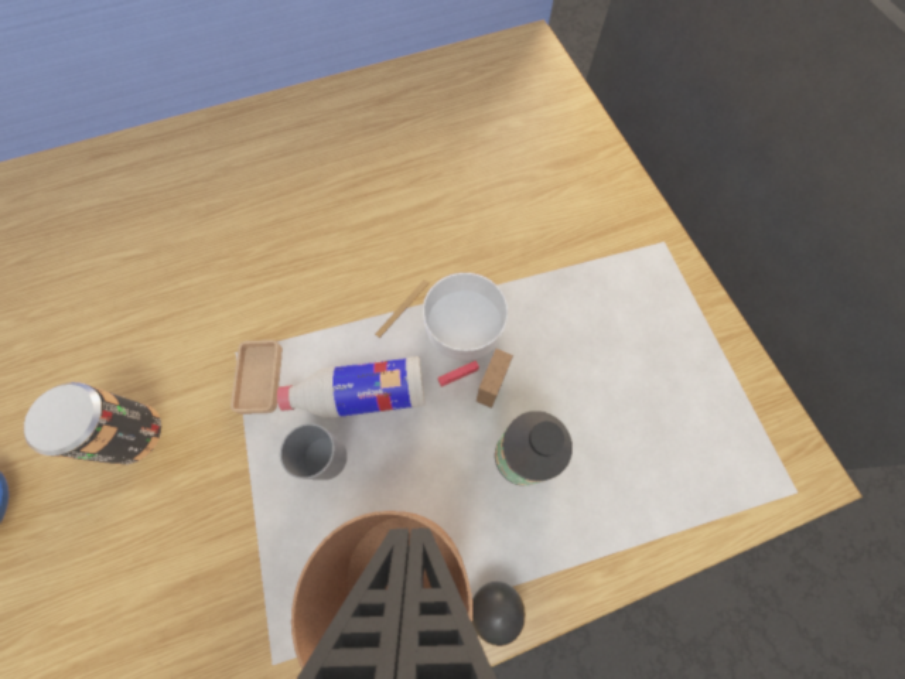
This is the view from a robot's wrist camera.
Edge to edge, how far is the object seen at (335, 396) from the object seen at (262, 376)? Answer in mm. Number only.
16

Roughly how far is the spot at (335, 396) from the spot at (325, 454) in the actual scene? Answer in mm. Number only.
80

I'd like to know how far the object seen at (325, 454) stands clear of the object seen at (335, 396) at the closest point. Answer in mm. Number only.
16

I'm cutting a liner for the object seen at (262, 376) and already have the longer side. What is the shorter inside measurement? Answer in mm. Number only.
44

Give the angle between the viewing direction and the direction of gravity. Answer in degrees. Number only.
21

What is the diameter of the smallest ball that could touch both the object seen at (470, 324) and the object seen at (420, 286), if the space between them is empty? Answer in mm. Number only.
25

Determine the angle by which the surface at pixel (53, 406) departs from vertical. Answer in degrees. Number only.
90

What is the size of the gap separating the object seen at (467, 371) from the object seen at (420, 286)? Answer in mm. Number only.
97

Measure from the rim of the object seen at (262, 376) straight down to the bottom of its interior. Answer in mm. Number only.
14

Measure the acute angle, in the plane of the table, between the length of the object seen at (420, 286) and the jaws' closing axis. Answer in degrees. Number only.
51

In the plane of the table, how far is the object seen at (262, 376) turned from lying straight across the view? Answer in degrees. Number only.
87

